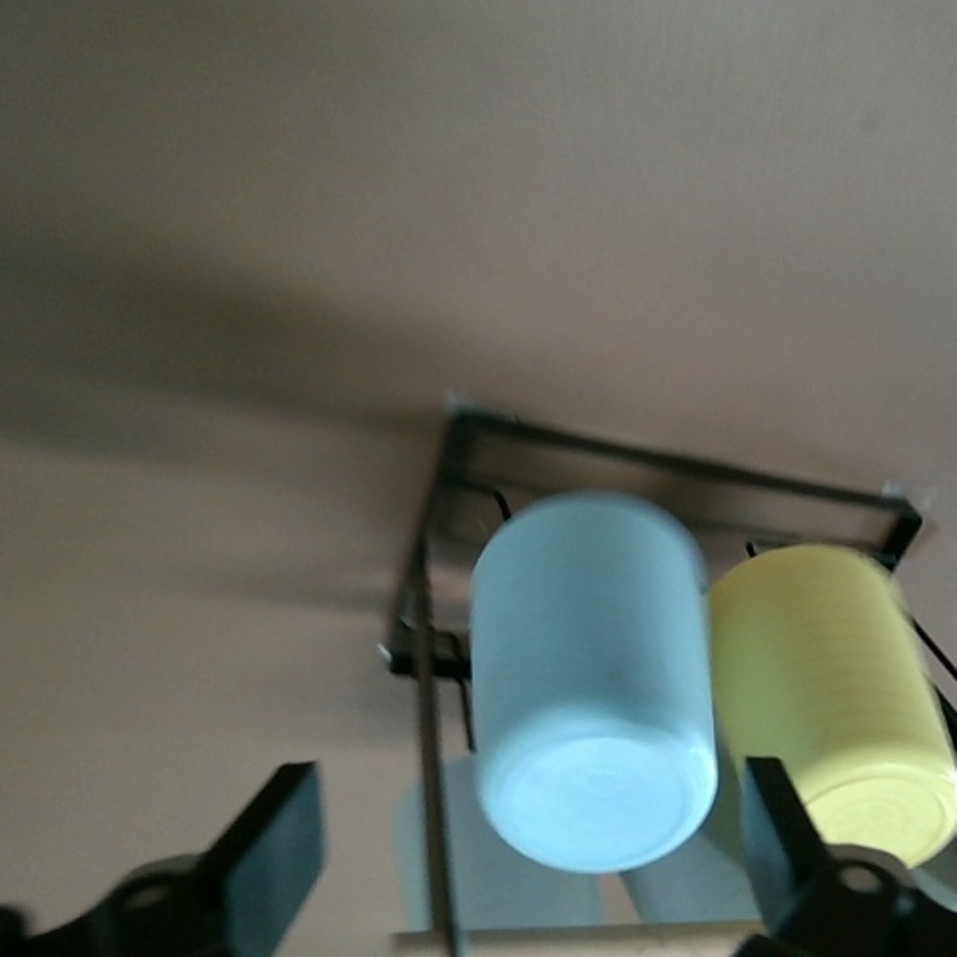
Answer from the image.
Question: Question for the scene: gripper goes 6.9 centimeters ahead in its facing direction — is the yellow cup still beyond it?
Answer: nope

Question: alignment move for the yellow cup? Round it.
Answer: 8 centimeters to the right and 1 centimeter up

